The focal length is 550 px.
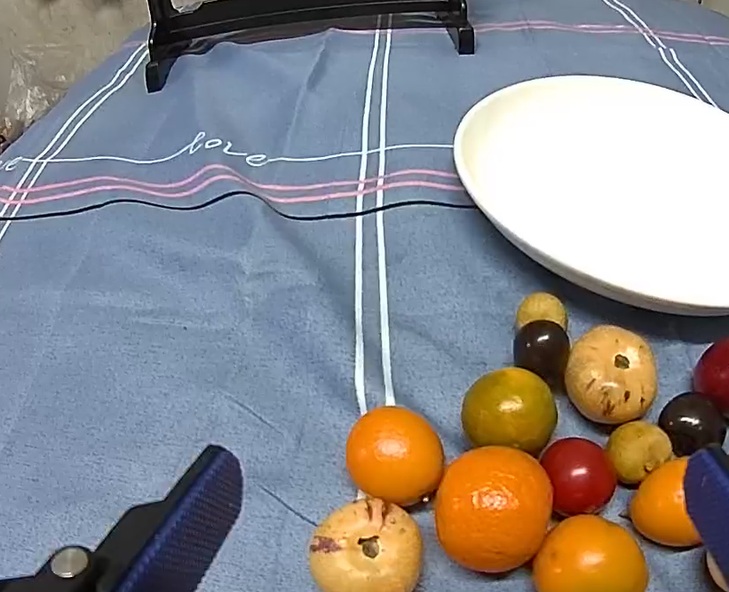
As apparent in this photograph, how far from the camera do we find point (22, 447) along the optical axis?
0.778 feet

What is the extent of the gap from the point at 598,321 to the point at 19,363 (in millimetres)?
328

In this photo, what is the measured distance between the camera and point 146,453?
0.233 metres

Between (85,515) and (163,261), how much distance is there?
6.27 inches

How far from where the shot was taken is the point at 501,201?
32.1 cm

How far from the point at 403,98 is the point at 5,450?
396 mm

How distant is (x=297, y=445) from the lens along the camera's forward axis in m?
0.231

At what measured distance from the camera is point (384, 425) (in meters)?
0.199

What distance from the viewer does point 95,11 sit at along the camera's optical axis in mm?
1132

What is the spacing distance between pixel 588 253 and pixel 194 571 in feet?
0.873

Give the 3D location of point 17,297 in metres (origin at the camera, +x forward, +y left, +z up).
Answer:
(0.313, 0.235, -0.001)

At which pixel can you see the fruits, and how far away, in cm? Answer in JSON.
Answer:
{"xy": [585, 493], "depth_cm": 18.0}

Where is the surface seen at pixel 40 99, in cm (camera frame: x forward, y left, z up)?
(103.2, 76.1, 43.3)

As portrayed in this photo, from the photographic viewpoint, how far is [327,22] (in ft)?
1.988

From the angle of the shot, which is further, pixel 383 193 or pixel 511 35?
pixel 511 35

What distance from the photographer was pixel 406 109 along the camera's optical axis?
0.434 metres

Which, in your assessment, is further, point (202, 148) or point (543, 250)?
point (202, 148)

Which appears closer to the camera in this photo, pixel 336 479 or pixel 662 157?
pixel 336 479
